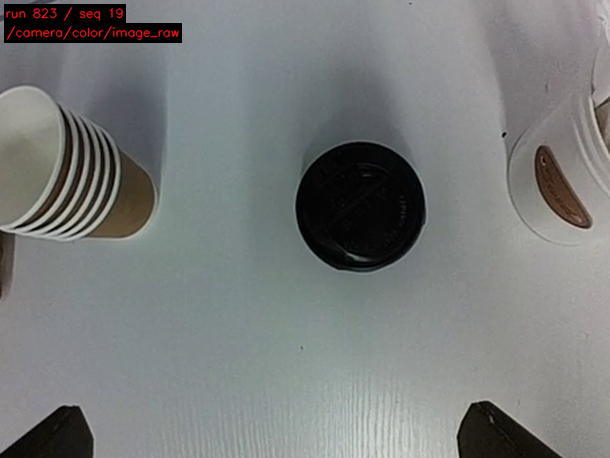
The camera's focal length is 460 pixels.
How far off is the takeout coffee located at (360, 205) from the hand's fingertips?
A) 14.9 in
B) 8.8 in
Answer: B
